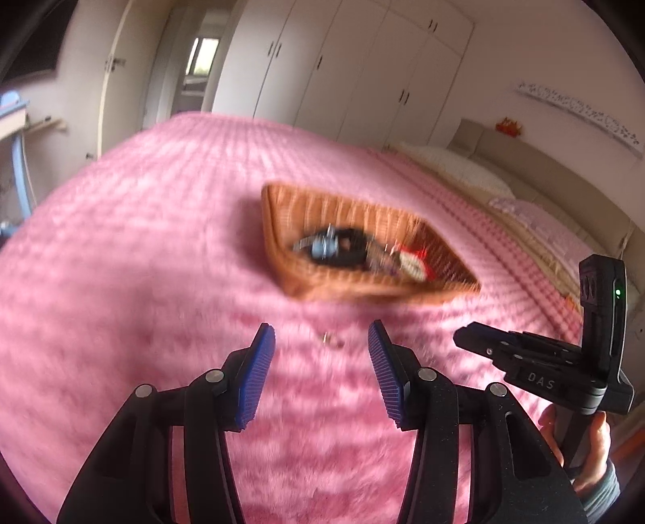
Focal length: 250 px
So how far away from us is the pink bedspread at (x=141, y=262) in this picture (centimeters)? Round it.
20 cm

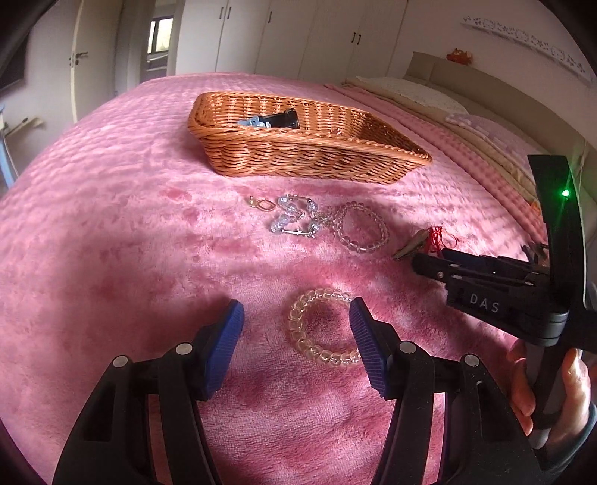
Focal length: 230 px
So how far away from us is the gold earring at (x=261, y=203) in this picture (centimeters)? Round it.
19 cm

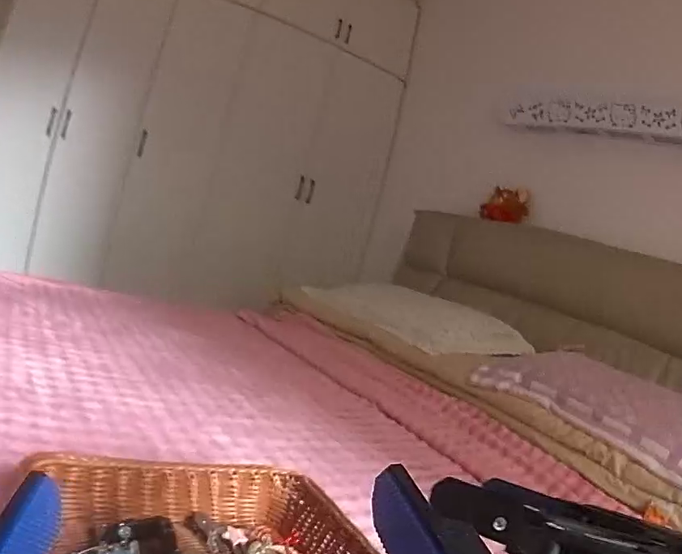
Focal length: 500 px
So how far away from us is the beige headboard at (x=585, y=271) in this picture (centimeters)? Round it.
156 cm

